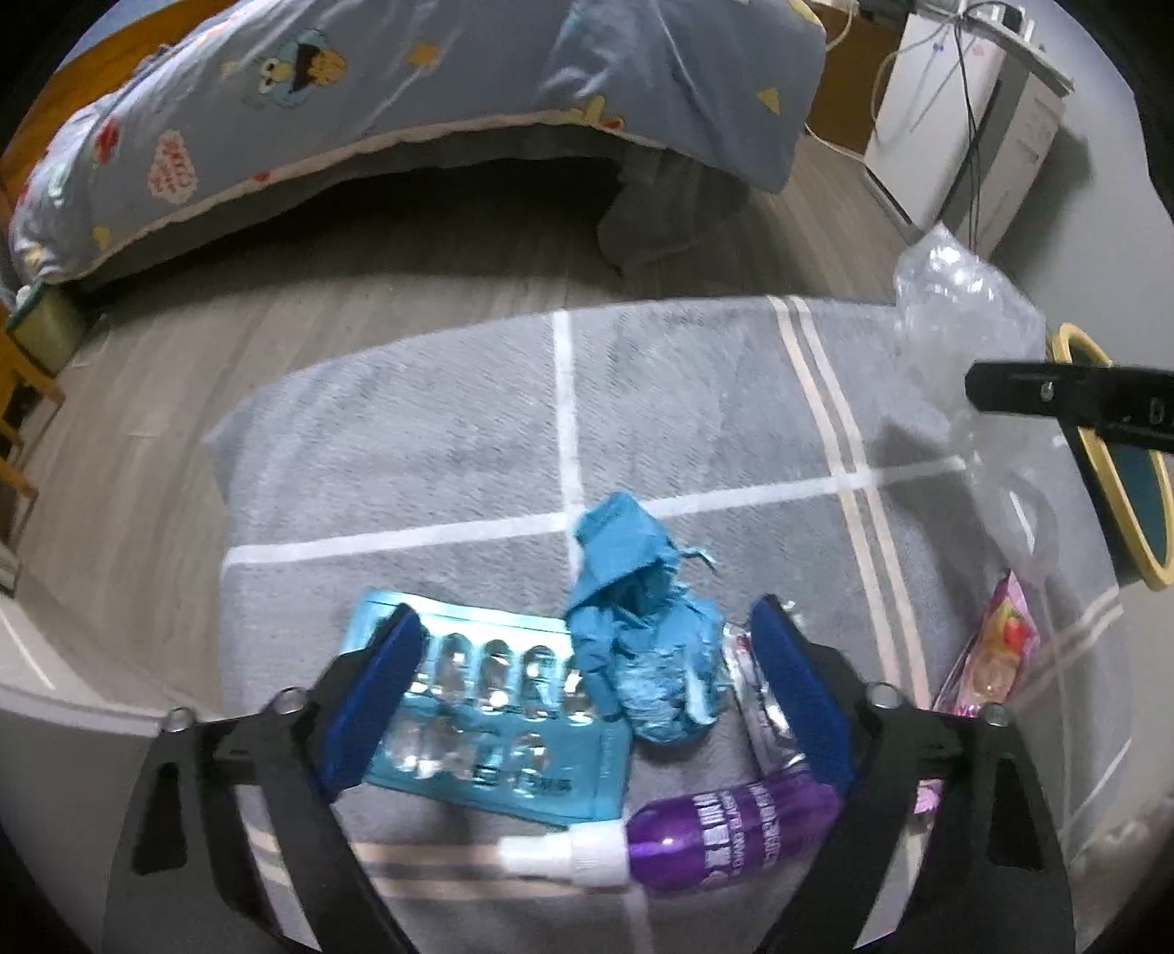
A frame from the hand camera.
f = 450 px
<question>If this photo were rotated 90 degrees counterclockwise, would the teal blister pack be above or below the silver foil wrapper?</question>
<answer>below</answer>
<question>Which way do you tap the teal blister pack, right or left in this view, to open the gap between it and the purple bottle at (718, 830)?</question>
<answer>left</answer>
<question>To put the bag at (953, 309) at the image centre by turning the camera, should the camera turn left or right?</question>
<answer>right</answer>
